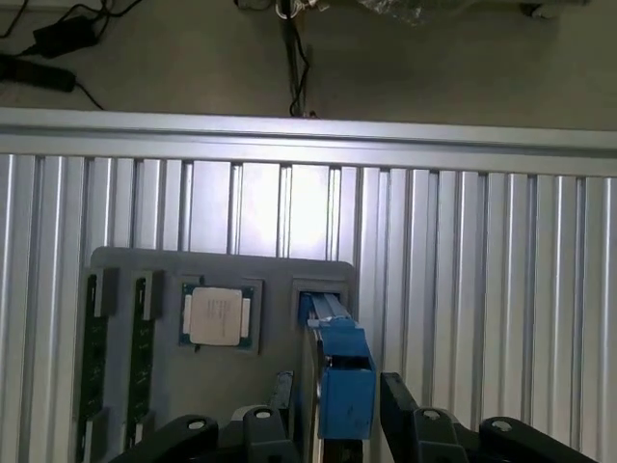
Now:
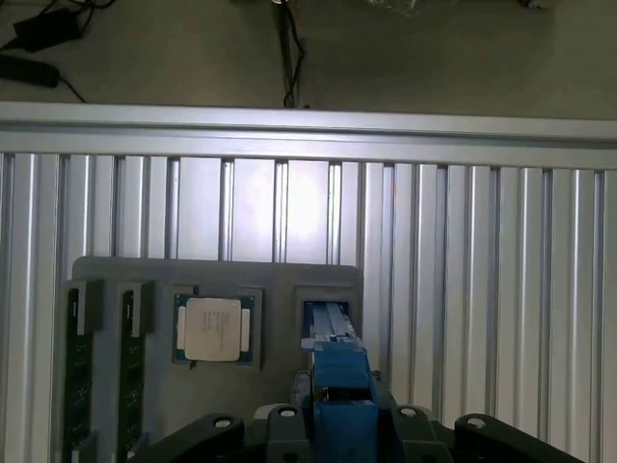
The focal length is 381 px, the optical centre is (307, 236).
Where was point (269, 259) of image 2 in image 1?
[273, 254]
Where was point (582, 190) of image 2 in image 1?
[565, 195]
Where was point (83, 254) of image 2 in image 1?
[104, 244]
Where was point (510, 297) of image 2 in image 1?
[496, 294]
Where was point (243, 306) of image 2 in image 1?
[244, 295]
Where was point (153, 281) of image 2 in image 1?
[163, 270]
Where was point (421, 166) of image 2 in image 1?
[415, 171]
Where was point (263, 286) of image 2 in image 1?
[263, 278]
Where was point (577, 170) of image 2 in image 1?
[560, 176]
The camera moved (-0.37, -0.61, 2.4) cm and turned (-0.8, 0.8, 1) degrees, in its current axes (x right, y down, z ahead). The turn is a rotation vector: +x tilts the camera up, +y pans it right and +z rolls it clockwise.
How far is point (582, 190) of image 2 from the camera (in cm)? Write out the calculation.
Match in image 1: (565, 195)
Lens distortion: small
With the camera's turn undone = (565, 195) rotated by (0.8, -0.8, -1) degrees = (557, 186)
Parallax in x = 557 - 582 = -25 px
Pixels from centre = 557 - 307 = 250 px
Depth = (focal length · move right - pixels from centre · move ahead) / parallax = (381 · (-0.37) - 250 · 2.4) / (-25) = (-140.97 - 600) / (-25) = -740.97 / (-25) = 29.6 cm
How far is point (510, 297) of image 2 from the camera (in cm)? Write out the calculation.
Match in image 1: (496, 294)
Lens distortion: small
With the camera's turn undone = (496, 294) rotated by (0.8, -0.8, -1) degrees = (490, 285)
Parallax in x = 490 - 510 = -20 px
Pixels from centre = 490 - 307 = 183 px
Depth = (focal length · move right - pixels from centre · move ahead) / parallax = (381 · (-0.37) - 183 · 2.4) / (-20) = (-140.97 - 439.2) / (-20) = -580.17 / (-20) = 29.0 cm
